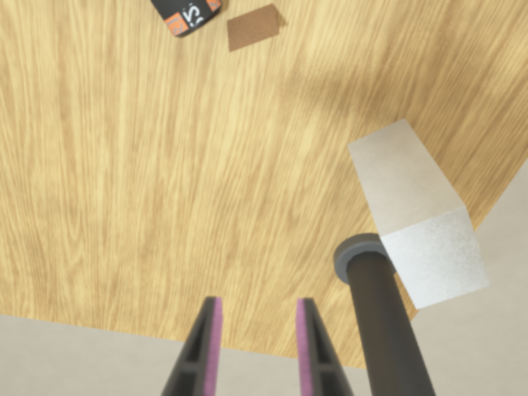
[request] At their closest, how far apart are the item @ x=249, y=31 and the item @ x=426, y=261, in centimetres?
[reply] 15.6
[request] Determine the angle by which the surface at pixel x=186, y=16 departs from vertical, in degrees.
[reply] 89
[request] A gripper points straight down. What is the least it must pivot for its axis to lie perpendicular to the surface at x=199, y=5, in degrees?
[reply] 29
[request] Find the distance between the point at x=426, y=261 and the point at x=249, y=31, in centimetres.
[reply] 25.6
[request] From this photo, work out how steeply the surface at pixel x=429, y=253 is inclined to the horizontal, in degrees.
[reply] 0
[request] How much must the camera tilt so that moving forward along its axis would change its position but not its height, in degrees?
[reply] 55
